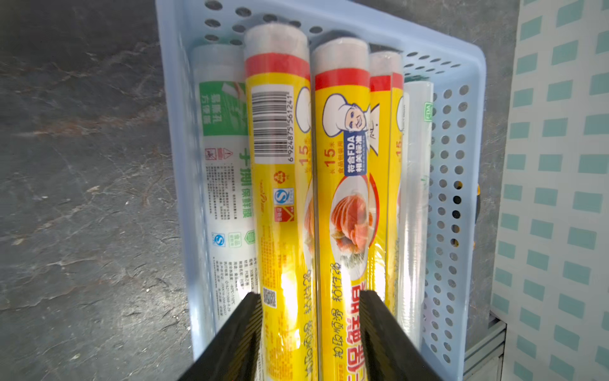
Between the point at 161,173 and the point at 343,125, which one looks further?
the point at 161,173

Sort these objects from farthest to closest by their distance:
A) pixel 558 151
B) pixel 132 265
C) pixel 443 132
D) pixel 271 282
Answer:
pixel 558 151, pixel 443 132, pixel 132 265, pixel 271 282

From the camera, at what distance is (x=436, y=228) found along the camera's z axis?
0.839 feet

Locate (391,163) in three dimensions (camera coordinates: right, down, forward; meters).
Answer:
(0.065, -0.016, 0.163)

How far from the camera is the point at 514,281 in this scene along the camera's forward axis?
463 millimetres

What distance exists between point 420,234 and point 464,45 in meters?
0.174

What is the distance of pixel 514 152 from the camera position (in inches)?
17.62

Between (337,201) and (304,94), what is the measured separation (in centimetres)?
6.7

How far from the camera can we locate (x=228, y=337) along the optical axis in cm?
6.8

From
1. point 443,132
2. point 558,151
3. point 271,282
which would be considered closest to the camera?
point 271,282

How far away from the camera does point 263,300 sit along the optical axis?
0.138 metres

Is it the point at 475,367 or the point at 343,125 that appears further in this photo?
the point at 475,367

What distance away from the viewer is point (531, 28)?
41.1 cm

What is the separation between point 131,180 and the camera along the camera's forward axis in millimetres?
156

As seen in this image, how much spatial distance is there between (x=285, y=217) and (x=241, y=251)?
0.142ft

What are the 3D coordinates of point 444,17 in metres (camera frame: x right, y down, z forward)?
(0.184, -0.209, 0.283)

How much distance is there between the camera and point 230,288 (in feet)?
0.482

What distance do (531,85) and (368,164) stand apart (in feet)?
1.675

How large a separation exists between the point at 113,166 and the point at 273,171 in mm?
121

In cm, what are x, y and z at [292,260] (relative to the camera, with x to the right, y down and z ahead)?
(-0.9, 4.3, 13.2)

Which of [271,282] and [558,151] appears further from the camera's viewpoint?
[558,151]

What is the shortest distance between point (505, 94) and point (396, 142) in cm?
37.5

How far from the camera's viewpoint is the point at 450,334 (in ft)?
0.824
